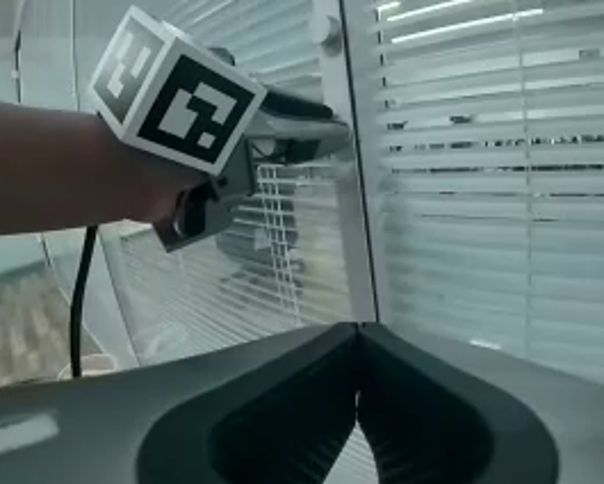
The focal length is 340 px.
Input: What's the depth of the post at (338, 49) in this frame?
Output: 29.1cm
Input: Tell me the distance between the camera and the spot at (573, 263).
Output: 22.4cm
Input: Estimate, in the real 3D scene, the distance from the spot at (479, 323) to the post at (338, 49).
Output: 29.1cm
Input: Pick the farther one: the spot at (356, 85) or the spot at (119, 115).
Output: the spot at (356, 85)
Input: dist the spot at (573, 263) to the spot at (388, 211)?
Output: 16.7cm
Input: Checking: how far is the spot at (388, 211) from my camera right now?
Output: 31.4cm
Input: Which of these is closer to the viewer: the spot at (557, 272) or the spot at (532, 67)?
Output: the spot at (532, 67)
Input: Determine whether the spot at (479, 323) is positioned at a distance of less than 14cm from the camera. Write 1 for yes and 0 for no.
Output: 0
